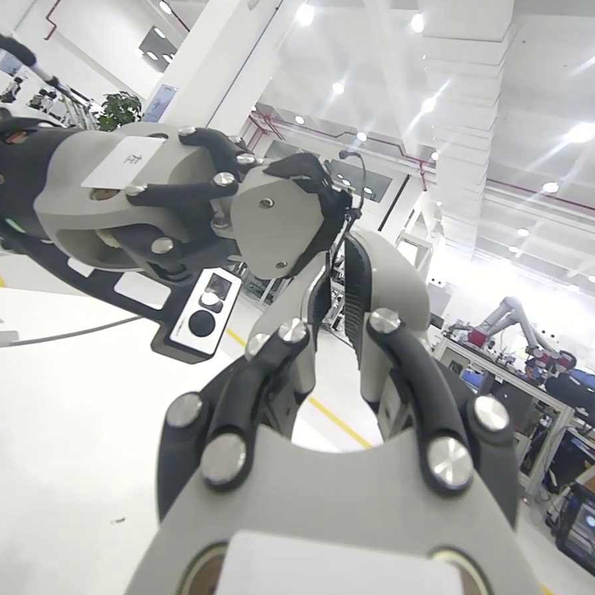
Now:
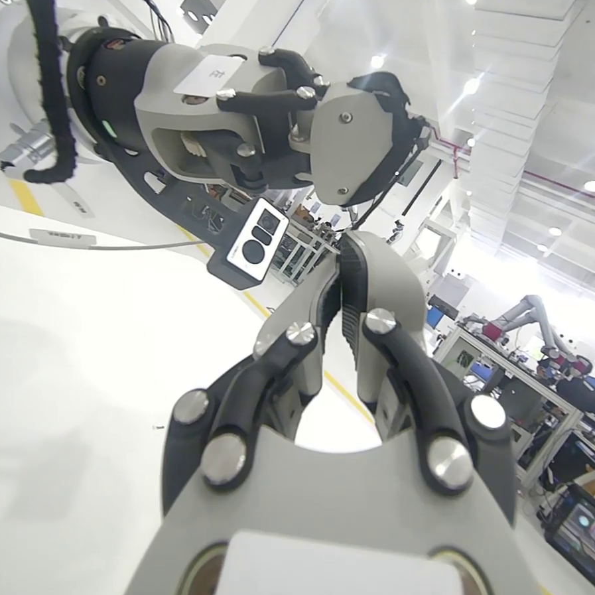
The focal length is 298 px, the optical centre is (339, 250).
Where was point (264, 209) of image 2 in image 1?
[213, 274]
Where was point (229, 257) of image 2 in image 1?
[173, 335]
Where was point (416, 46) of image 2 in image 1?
[373, 72]
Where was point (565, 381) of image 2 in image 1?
[553, 379]
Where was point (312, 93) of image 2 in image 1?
[231, 179]
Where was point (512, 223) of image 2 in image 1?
[482, 229]
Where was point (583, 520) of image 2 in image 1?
[590, 520]
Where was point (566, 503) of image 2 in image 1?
[572, 505]
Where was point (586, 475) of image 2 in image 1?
[586, 473]
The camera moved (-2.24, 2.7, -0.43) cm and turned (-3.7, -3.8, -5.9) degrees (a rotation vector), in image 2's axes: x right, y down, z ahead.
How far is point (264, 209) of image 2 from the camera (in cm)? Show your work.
Same point in image 1: (213, 274)
Lens distortion: small
Corrected for the turn = (213, 274) rotated by (3.7, 3.8, 5.9) degrees = (235, 243)
Disparity in y = 243 − 209 = 34 px
Pixels from centre = 243 − 250 = -7 px
Depth = (focal length × move down − pixels from centre × move ahead) / disparity = (298 × 2.7 − (-7) × (-0.43)) / 34 = (804.6 − 3.01) / 34 = 801.59 / 34 = 23.6 cm
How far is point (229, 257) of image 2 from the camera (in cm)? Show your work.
Same point in image 1: (173, 335)
Lens distortion: small
Corrected for the turn = (173, 335) rotated by (3.7, 3.8, 5.9) degrees = (194, 296)
Disparity in y = 296 − 257 = 39 px
Pixels from centre = 296 − 250 = 46 px
Depth = (focal length × move down − pixels from centre × move ahead) / disparity = (298 × 2.7 − 46 × (-0.43)) / 39 = (804.6 − (-19.78)) / 39 = 824.38 / 39 = 21.1 cm
